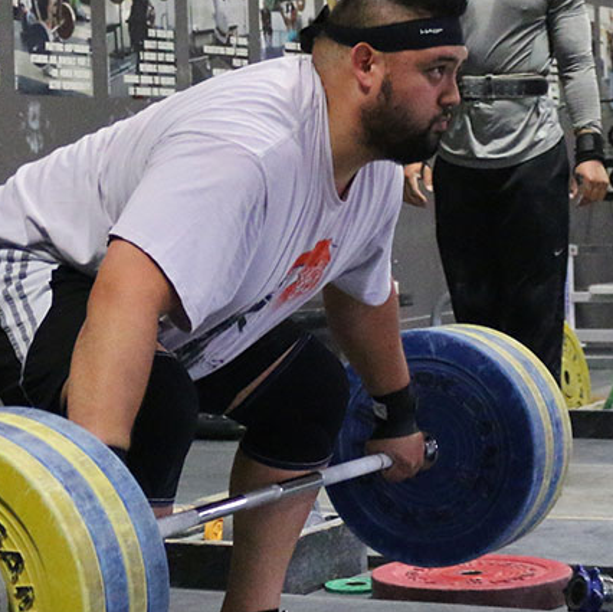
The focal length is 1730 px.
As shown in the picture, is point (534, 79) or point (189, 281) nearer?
point (189, 281)

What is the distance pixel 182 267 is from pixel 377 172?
1.52 ft

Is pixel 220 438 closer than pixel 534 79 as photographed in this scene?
No

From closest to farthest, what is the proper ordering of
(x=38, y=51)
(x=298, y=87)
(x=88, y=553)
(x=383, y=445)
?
1. (x=88, y=553)
2. (x=298, y=87)
3. (x=383, y=445)
4. (x=38, y=51)

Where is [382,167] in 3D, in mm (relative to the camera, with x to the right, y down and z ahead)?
(95, -175, 2208)

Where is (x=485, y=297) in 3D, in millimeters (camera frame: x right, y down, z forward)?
(393, -19, 3838)

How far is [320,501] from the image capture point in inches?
156

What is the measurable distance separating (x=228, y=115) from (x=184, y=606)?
4.05 ft

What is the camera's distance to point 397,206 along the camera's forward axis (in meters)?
2.31

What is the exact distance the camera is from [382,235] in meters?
2.27

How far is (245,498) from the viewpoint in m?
2.10

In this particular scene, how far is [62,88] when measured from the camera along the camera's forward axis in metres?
4.88

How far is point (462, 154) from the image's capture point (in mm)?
3788

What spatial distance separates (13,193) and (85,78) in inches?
114

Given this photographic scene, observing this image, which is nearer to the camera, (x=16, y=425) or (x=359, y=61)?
(x=16, y=425)

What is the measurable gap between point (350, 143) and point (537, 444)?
0.69m

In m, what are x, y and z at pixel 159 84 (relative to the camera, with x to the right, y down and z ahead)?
(-0.45, -0.68, 5.30)

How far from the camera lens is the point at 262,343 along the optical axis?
2271 millimetres

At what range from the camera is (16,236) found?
82.7 inches

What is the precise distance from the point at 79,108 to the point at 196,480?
1.20m

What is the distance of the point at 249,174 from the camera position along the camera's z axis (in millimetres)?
1892

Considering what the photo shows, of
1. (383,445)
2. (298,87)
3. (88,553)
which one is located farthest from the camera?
(383,445)

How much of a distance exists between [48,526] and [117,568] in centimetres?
8
